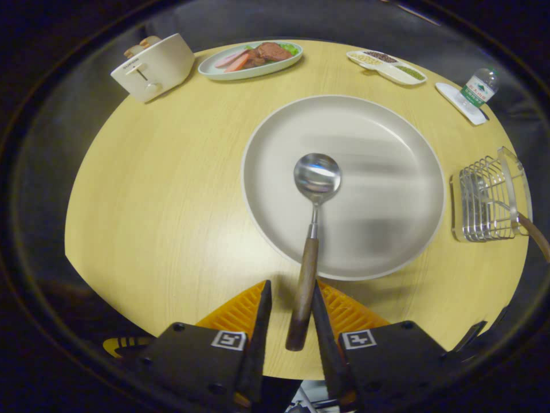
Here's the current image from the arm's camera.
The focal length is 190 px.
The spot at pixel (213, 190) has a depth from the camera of 19.3 cm.
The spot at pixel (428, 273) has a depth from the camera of 14.5 cm.
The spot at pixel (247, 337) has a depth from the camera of 6.5 cm.
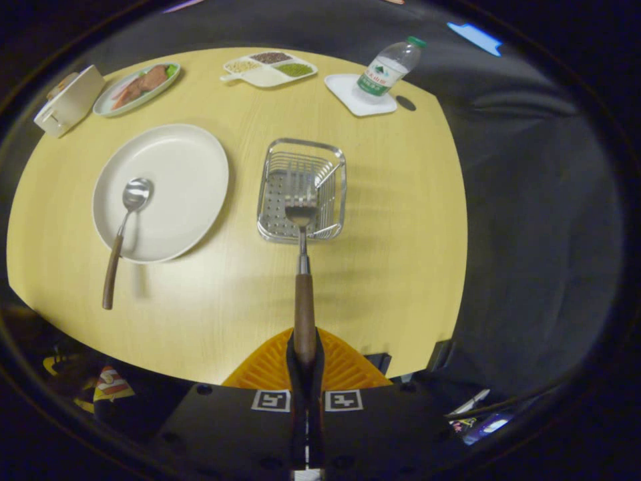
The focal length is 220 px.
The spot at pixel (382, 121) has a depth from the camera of 36.3 cm.
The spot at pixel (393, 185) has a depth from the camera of 34.8 cm.
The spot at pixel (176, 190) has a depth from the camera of 23.8 cm.
